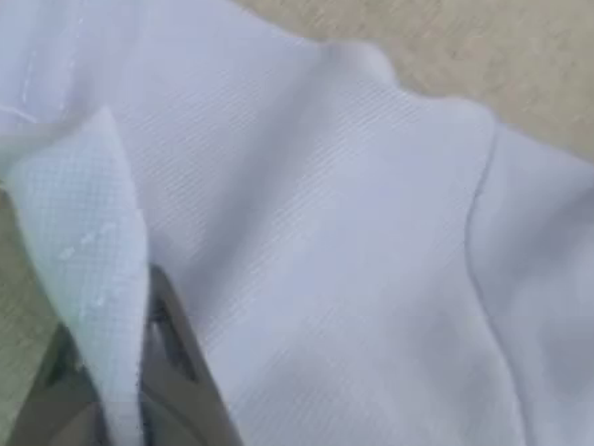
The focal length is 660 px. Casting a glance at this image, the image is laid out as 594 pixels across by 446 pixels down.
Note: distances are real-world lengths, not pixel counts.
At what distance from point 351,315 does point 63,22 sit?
9.3cm

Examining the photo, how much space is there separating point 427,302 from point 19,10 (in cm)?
12.0

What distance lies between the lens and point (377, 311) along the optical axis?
0.549 ft

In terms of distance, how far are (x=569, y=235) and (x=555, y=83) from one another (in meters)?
0.047

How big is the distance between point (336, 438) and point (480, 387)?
4.5cm

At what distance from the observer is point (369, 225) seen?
0.167 m

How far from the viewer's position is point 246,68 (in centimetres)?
15.7

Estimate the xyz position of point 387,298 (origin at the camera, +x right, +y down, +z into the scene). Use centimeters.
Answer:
(2.1, 1.8, 17.0)

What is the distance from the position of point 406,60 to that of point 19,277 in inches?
4.58

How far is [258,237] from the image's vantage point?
0.477 ft

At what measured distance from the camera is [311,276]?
0.505 ft

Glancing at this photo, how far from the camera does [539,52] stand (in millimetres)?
219

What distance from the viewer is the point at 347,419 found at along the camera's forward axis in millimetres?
153

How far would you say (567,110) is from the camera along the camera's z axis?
8.76 inches

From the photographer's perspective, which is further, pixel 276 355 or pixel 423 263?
pixel 423 263

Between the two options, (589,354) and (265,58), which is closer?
(265,58)

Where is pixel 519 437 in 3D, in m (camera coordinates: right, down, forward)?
(0.053, 0.052, 0.179)

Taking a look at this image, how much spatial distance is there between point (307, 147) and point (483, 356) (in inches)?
2.78

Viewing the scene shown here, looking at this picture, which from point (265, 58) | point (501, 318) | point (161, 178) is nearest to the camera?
point (161, 178)

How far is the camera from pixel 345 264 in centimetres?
16.1

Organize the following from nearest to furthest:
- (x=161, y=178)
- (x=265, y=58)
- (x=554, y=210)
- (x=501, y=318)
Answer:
(x=161, y=178)
(x=265, y=58)
(x=501, y=318)
(x=554, y=210)

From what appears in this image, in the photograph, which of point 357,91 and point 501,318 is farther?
point 501,318

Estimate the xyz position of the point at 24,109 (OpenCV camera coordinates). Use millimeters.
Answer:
(-53, -23, 121)
